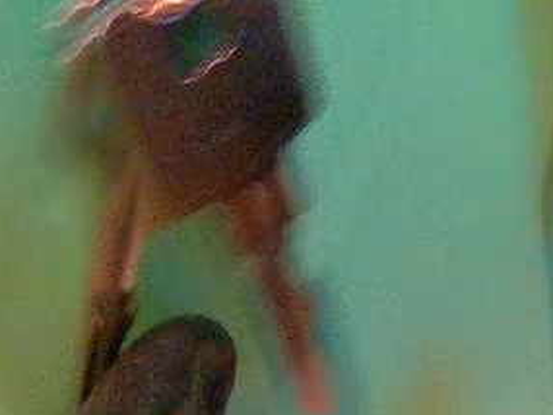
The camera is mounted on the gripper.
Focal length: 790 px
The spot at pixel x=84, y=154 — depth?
Around 9.4 centimeters.
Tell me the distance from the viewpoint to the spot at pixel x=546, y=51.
Around 13.3 centimeters.
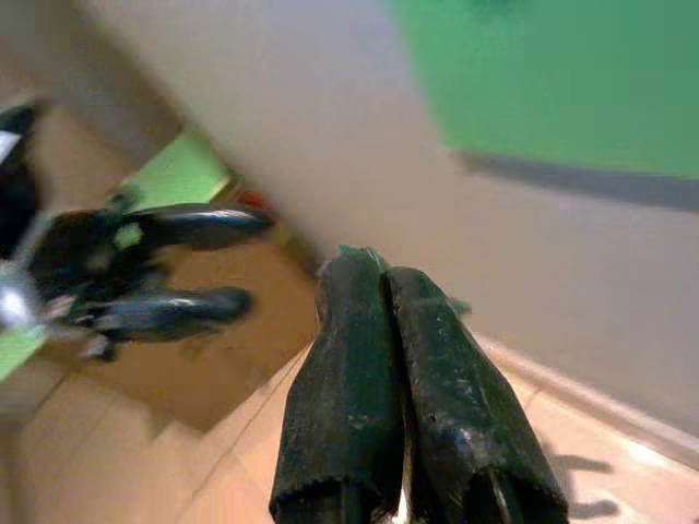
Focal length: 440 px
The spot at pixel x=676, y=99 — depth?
Around 22.6 centimeters.
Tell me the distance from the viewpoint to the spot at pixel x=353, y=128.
Around 48.4 centimeters.
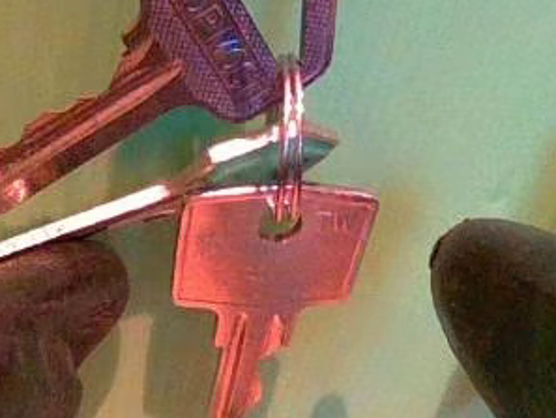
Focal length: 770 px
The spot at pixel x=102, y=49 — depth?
Around 9.1 centimeters.
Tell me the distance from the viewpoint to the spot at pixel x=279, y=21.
Around 9.6 centimeters.
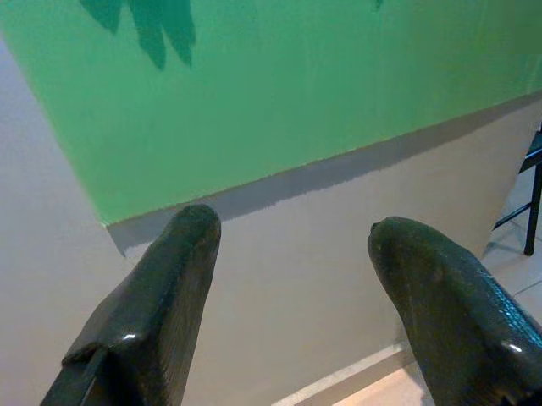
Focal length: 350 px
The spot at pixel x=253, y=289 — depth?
Around 46.1 centimeters.
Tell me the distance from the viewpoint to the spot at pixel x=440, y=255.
Around 7.3 centimeters.
